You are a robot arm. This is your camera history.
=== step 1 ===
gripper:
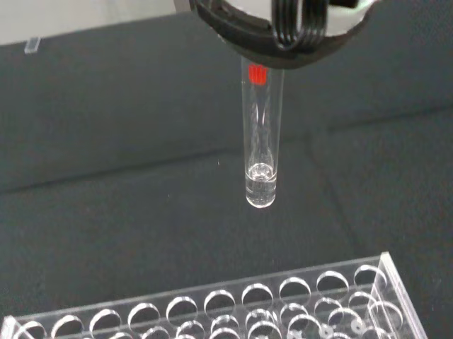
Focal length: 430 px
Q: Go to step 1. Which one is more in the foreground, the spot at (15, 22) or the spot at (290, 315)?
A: The spot at (290, 315), it seems.
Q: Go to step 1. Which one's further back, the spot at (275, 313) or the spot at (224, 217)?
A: The spot at (224, 217) is further away.
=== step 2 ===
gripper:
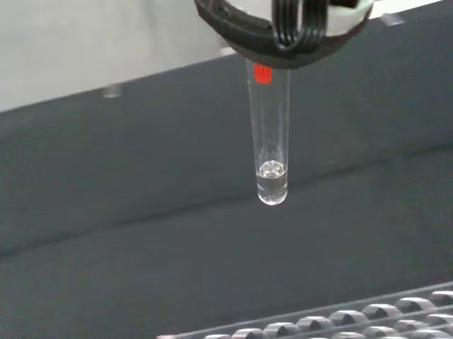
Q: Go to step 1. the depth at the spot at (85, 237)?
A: I'd say 41.0 centimetres.
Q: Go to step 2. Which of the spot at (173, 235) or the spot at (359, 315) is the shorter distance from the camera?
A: Closer: the spot at (359, 315)
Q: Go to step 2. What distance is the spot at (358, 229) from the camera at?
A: Looks like 44.8 centimetres.
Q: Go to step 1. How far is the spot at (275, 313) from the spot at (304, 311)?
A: I'd say 2.1 centimetres.
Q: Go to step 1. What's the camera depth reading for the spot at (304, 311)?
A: About 32.8 centimetres from the camera.
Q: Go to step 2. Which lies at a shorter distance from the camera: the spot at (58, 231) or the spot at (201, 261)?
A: The closer one is the spot at (201, 261).
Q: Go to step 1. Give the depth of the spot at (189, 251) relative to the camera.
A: It's about 38.7 centimetres away.
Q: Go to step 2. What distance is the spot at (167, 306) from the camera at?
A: About 42.6 centimetres from the camera.
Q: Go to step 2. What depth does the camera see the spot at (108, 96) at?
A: Roughly 73.7 centimetres from the viewpoint.
